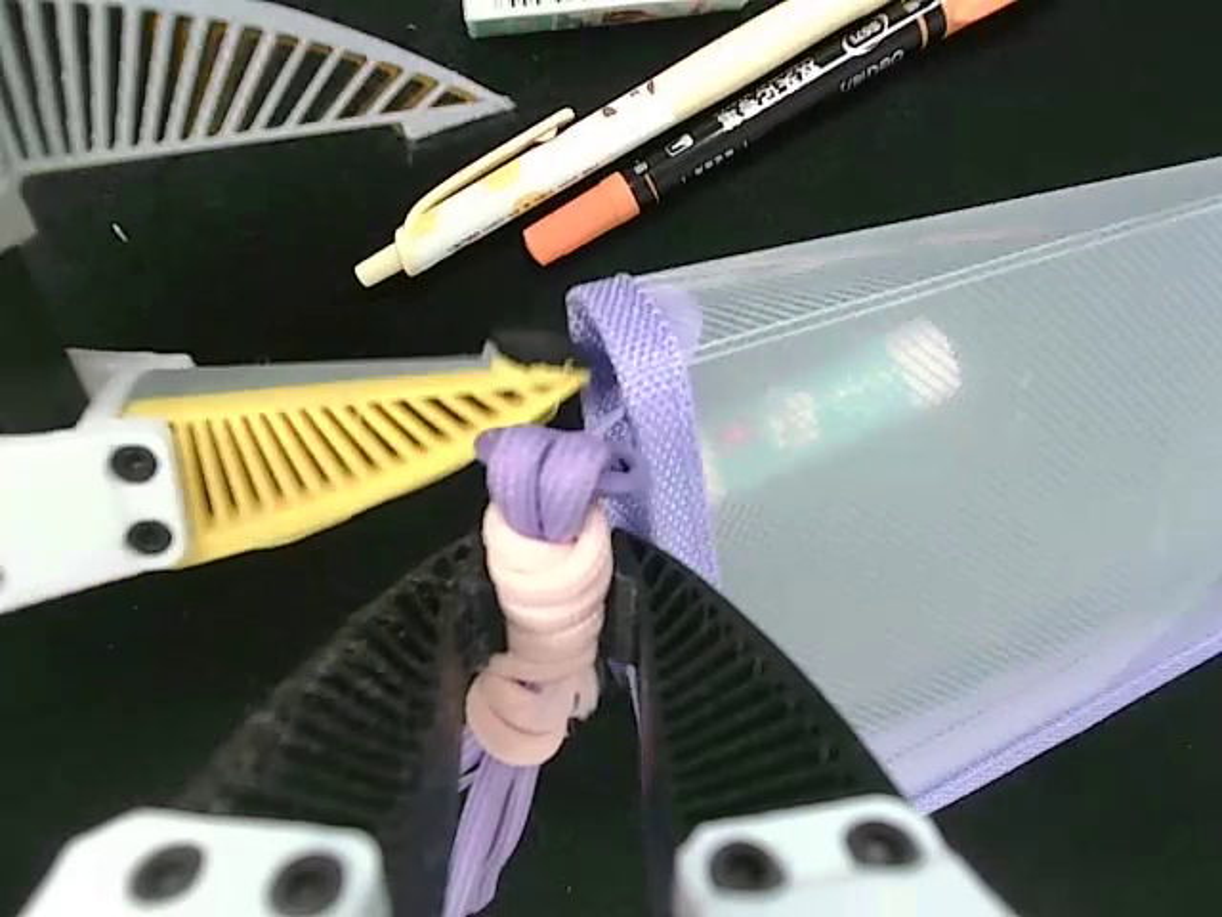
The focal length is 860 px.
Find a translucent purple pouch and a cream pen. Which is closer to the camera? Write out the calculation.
Translucent purple pouch: pixel (917, 461), depth ≈ 22.4 cm
Cream pen: pixel (632, 113), depth ≈ 19.2 cm
Depths: 19.2 < 22.4
Closer: cream pen
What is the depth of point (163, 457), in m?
0.125
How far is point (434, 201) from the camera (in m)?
0.195
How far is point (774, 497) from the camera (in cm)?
22.2
